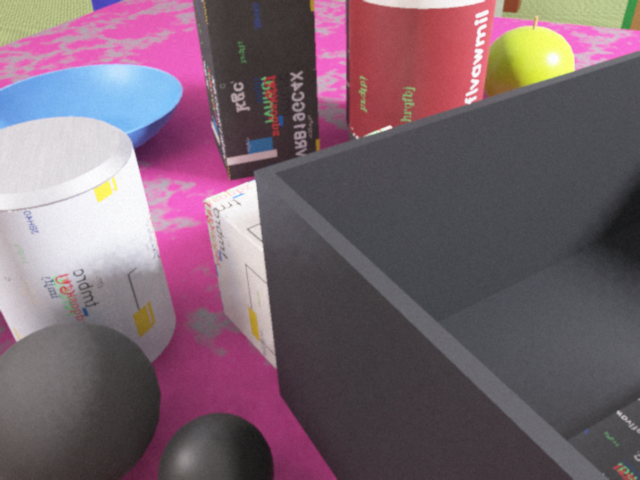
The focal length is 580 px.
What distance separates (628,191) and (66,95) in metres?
0.458

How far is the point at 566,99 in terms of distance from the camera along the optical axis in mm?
261

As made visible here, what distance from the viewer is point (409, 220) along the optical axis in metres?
0.247

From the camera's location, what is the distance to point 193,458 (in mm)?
199

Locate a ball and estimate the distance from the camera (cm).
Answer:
(75, 404), 19.8 cm

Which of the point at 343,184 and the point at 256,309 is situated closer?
the point at 343,184

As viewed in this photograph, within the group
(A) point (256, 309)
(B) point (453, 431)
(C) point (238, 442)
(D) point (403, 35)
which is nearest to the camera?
(B) point (453, 431)

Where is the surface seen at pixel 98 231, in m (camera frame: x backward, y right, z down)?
(-0.230, -0.088, -0.003)

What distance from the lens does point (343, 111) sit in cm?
51.8

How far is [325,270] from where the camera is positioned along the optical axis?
0.569 ft

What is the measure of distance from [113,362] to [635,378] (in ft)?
0.752

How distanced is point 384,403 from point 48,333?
13.0cm

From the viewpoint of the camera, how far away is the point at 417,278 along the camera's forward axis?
10.69 inches

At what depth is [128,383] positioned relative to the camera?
21.3 centimetres

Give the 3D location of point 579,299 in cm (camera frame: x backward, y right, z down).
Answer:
(-31.1, 13.9, 3.2)

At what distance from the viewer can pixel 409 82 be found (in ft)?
1.117

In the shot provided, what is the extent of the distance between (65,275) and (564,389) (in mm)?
222
